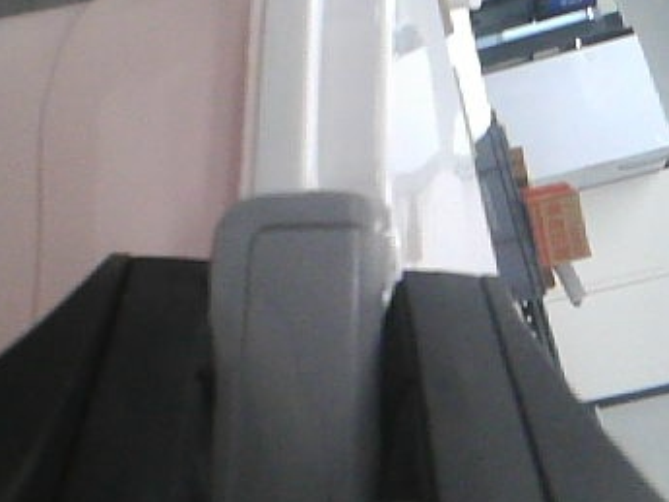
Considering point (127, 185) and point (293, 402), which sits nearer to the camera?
point (293, 402)

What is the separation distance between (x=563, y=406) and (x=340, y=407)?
2.1 centimetres

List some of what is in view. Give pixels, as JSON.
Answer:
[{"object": "orange crate", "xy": [555, 219]}]

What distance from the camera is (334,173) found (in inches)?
4.65

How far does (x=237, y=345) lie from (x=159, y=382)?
1.1 centimetres

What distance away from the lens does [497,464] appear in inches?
3.25

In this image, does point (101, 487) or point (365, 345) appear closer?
point (101, 487)

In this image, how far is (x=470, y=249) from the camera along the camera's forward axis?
24.8 centimetres

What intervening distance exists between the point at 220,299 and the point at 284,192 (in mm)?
17

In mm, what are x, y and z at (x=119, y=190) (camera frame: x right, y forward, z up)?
(-34, 149, 9)

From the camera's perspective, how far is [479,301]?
4.17 inches

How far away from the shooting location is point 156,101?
0.15 meters

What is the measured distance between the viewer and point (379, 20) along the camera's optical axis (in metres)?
0.14

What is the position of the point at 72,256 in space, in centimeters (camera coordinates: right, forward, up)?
(-4.2, 15.2, -0.1)

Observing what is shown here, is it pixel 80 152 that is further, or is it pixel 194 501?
pixel 80 152

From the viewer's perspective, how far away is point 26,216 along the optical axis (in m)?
0.16

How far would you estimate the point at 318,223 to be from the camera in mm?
105
